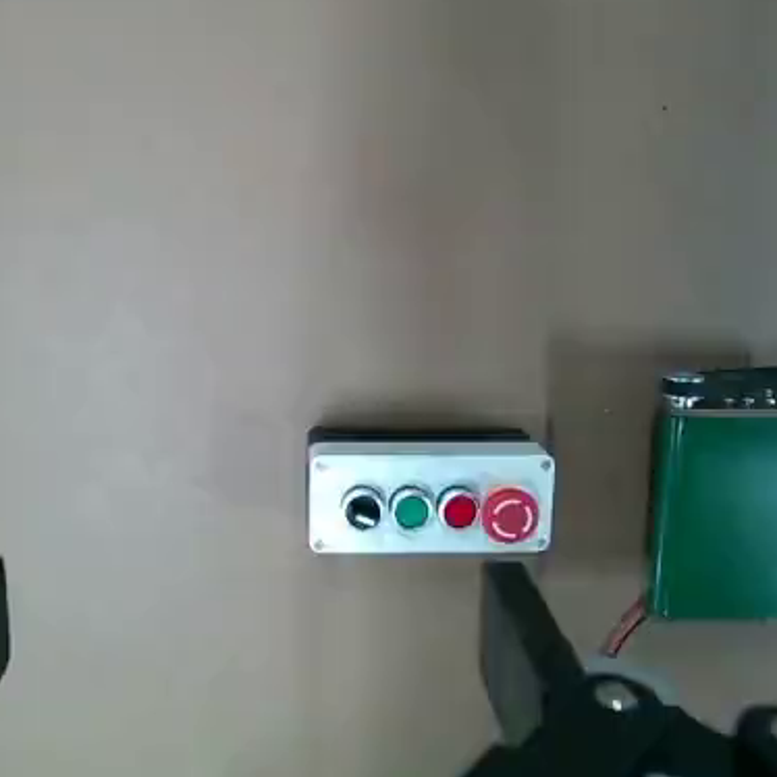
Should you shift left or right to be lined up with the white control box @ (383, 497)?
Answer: right
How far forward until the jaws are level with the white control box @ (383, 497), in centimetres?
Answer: 38.9
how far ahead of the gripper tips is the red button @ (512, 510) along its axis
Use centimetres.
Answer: 37.9
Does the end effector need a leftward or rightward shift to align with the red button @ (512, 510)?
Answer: right
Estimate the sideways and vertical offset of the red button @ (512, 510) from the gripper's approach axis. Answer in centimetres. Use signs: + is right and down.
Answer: (15.1, 13.2)
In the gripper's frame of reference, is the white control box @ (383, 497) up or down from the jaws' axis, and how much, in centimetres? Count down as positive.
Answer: 12.7
